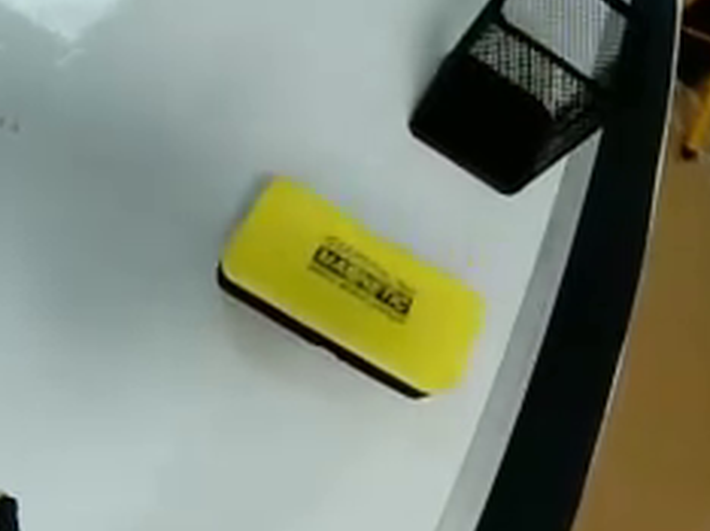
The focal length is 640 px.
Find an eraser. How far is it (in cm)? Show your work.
Pixel: (350, 283)
Endpoints: (239, 221), (468, 356)
Size in pixels = √((468 - 239)² + (356 - 221)²) = 266 px
Actual size ≈ 11.3 cm
Distance from the camera = focal length · actual size / size in pixels = 640 · 11.3 / 266 = 27.2 cm
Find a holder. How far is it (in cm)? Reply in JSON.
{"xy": [523, 65], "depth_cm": 26.8}
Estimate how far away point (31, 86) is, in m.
0.270
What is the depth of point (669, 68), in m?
0.466
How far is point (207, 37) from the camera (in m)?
0.315
